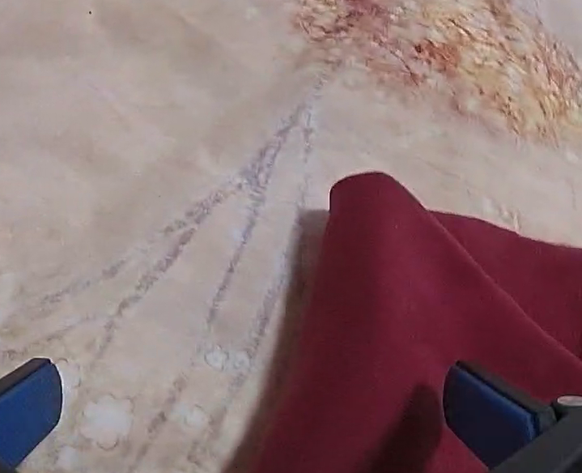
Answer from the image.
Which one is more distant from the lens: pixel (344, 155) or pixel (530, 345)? The farther one is pixel (344, 155).
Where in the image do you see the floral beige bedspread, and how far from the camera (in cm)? (84, 62), 22.9 cm
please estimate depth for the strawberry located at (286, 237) I can't see the strawberry here.
